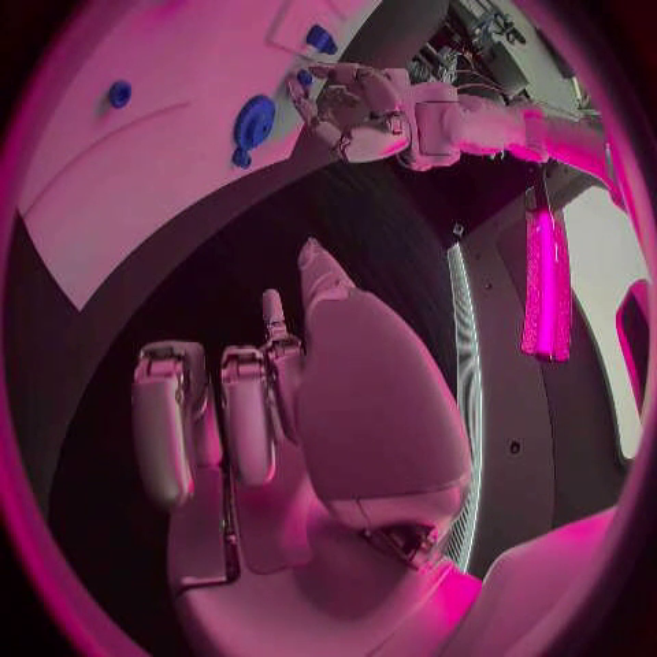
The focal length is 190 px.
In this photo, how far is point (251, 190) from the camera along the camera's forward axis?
0.31 metres

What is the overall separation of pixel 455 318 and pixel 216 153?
2680mm

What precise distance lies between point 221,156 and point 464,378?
2.30 metres

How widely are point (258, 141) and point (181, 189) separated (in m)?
0.10

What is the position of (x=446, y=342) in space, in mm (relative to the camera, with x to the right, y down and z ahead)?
(1322, 125, 1718)

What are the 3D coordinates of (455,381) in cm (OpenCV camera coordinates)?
(144.2, 46.5, 169.1)

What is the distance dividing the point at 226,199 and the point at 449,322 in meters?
2.36

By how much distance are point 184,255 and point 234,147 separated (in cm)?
15.2

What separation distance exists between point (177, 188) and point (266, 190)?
0.25m

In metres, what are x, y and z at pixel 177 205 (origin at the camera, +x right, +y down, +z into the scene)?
(-0.167, -0.112, 0.152)

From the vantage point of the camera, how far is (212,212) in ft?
0.81

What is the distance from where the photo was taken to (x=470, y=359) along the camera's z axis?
5.509 feet

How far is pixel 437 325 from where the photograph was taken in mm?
1629

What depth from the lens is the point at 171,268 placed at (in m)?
0.22

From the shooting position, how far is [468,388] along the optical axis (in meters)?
1.55

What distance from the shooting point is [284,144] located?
0.26 metres

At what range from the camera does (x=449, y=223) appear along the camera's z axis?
2.36 metres

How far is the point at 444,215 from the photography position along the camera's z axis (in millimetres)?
2315
